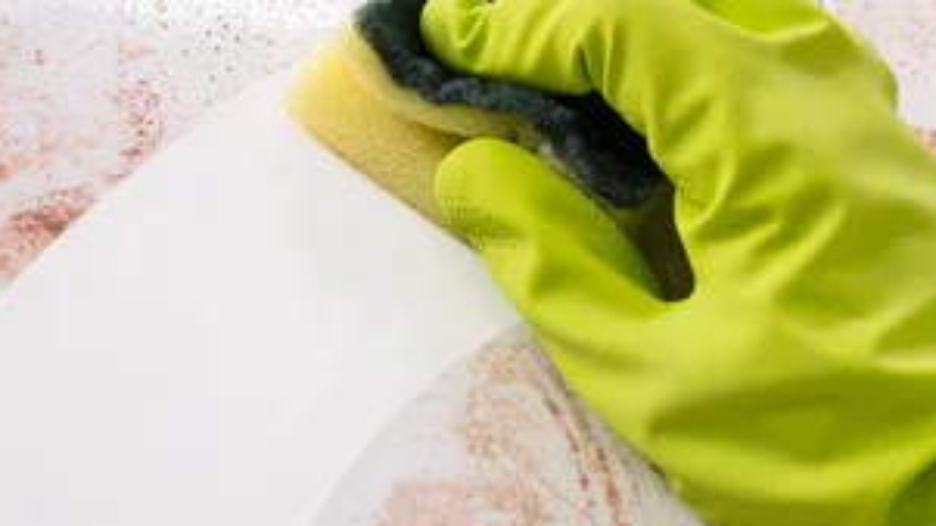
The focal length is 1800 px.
Question: How far back from the lens is the sponge @ [455, 107]?
Answer: 417 mm

Question: How far back from the lens is the green rubber glove?
Answer: 378 mm

